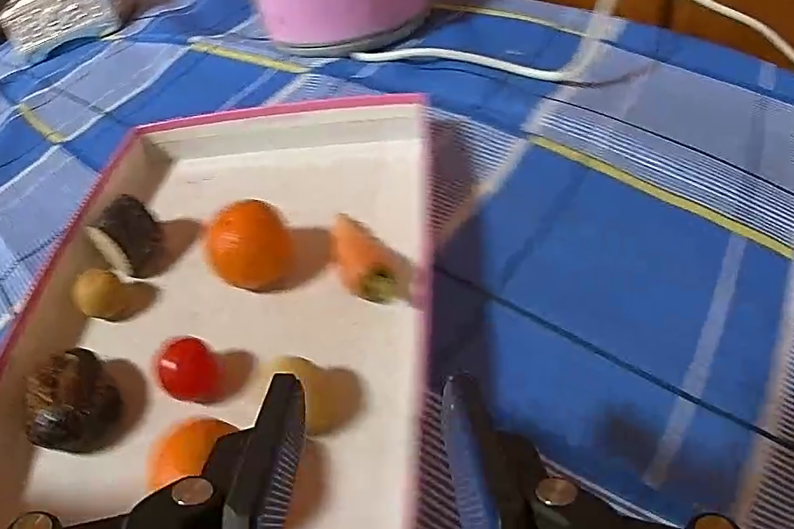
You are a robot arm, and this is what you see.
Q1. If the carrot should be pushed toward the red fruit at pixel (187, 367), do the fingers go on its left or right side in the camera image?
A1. right

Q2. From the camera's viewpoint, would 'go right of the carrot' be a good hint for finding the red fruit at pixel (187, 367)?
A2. no

